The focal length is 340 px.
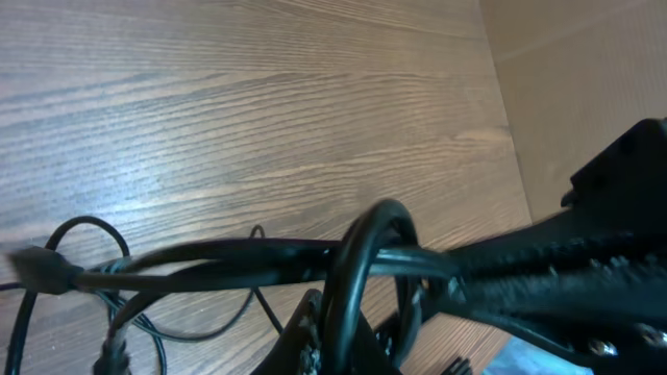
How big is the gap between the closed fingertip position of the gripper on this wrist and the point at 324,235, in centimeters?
33.5

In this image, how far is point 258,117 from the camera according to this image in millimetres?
394

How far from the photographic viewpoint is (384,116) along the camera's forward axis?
0.530 meters

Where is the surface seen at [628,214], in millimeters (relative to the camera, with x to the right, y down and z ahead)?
(87, 8, 99)

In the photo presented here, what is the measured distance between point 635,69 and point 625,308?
2.490 feet

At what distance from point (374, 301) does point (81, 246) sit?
34.2 cm

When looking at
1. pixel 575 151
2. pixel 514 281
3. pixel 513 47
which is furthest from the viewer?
pixel 513 47

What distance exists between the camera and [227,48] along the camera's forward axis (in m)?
0.381

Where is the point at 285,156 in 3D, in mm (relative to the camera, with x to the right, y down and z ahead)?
(-60, -38, 409)

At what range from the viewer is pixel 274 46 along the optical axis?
1.379 feet

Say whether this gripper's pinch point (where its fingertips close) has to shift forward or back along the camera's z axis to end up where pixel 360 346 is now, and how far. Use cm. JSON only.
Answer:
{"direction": "back", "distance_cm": 3.2}

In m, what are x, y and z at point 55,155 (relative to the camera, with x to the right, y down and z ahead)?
(-0.227, -0.026, 0.273)

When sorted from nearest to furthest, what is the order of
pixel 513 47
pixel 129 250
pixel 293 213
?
pixel 129 250 → pixel 293 213 → pixel 513 47

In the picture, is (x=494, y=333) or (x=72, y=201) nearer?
(x=72, y=201)

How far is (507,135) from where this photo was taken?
0.794m

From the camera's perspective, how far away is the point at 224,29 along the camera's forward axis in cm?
38.1

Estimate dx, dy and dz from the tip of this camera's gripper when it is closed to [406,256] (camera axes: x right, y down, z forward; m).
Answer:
(0.022, -0.014, 0.002)

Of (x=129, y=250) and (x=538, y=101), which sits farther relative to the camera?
(x=538, y=101)

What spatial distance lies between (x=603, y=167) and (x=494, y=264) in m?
0.070

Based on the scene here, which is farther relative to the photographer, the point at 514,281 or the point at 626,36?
the point at 626,36

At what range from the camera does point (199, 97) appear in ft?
1.158

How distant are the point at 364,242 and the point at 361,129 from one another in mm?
423

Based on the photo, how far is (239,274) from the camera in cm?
9.6

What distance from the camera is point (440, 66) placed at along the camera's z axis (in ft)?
2.139

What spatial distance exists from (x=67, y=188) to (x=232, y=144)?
151mm

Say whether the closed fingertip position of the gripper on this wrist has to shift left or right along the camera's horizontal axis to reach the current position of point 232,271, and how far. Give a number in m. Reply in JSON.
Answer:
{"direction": "left", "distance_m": 0.028}

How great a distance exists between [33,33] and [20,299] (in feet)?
0.693
